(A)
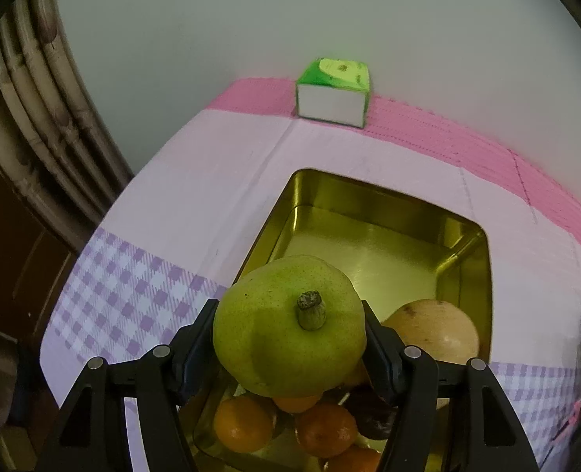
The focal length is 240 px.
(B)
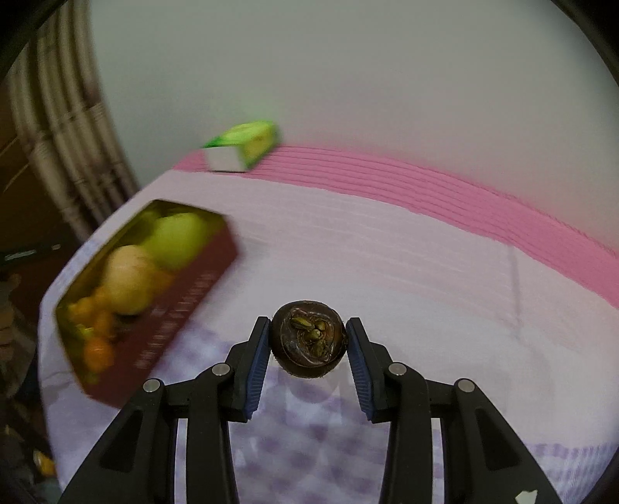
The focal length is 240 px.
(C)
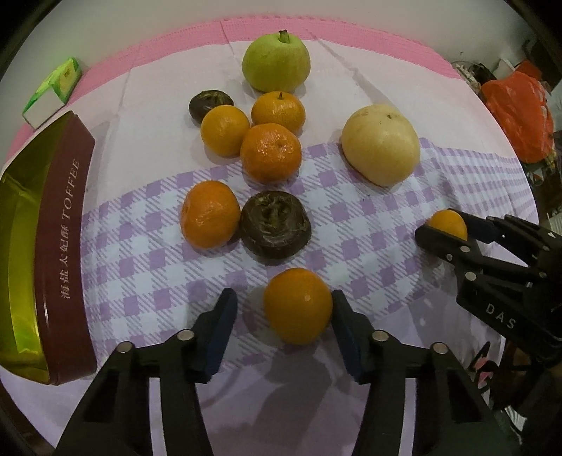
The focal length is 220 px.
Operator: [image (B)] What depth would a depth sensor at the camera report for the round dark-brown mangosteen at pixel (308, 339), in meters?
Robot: 0.094 m.
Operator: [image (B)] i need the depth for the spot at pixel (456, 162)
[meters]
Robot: 0.329 m.
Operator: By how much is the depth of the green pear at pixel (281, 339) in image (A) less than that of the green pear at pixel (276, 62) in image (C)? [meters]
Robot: 0.068 m.
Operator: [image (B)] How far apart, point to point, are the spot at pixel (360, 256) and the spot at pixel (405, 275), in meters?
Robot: 0.053 m.
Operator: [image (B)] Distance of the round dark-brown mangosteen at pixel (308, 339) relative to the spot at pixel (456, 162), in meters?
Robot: 0.403 m.
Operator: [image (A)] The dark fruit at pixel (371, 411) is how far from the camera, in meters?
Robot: 0.114 m.
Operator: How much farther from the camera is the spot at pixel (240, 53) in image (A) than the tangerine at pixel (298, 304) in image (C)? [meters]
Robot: 0.268 m.
